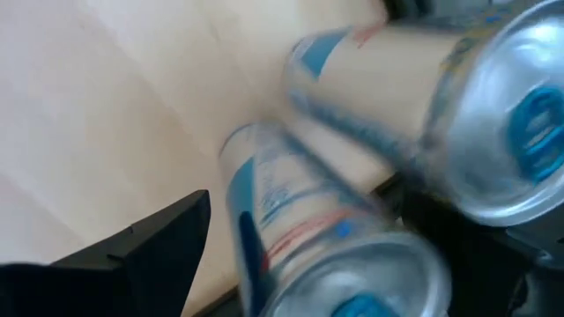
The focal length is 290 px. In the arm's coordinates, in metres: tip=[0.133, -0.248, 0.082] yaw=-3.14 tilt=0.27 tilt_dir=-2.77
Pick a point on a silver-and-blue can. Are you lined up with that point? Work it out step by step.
Silver-and-blue can: at (331, 262)
Going straight down, the gripper lands at: (306, 209)
Gap right in the picture ~ -0.010 m, ignoring height (the point only appears right of the landing spot because of the viewpoint)
Gap up in the picture ~ 0.008 m, ignoring height (the point only appears below the landing spot because of the viewpoint)
Picture right, in the arm's axes = (cos(yaw), sin(yaw)) = (cos(-3.14), sin(-3.14)) = (-1.000, -0.002)
Picture up, in the arm's axes = (-sin(yaw), cos(yaw)) = (0.002, -1.000)
Move = gap right * picture right + gap up * picture up = -0.010 * (-1.000, -0.002) + 0.008 * (0.002, -1.000) = (0.010, -0.008) m
New position = tip + move = (0.133, -0.248) + (0.010, -0.008) = (0.143, -0.256) m
Distance to move = sqrt(0.010**2 + (-0.008)**2) = 0.013 m
Lined up (within 0.02 m)? 0.013 < 0.02, so yes
